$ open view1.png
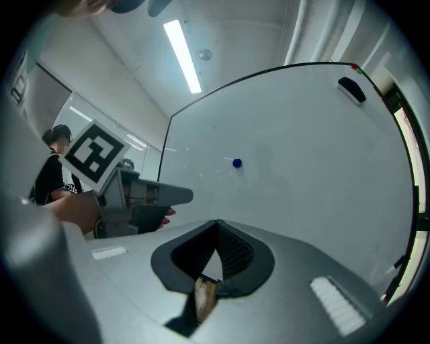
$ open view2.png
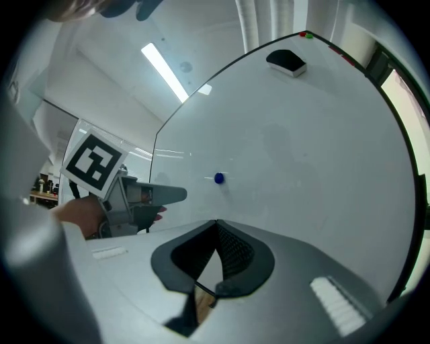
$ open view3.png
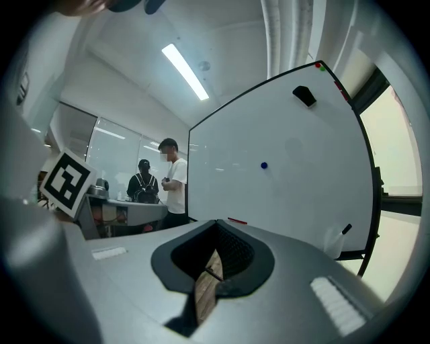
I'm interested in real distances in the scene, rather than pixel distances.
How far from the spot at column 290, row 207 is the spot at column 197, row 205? The distance is about 66.2 cm.
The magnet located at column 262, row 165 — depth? Close to 46.5 cm.
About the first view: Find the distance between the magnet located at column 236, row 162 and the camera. The magnet located at column 236, row 162 sits about 32.5 cm away.
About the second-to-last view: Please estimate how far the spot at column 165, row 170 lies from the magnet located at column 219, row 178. Roughly 38.4 cm.
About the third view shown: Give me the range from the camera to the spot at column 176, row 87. About 186.9 cm from the camera.
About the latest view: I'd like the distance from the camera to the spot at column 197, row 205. About 81.1 cm from the camera.
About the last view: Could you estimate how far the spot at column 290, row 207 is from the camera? The spot at column 290, row 207 sits about 36.2 cm away.
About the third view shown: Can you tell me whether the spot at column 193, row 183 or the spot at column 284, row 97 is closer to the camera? The spot at column 284, row 97 is closer to the camera.
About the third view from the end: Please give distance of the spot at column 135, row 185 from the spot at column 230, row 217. Around 27.5 cm.
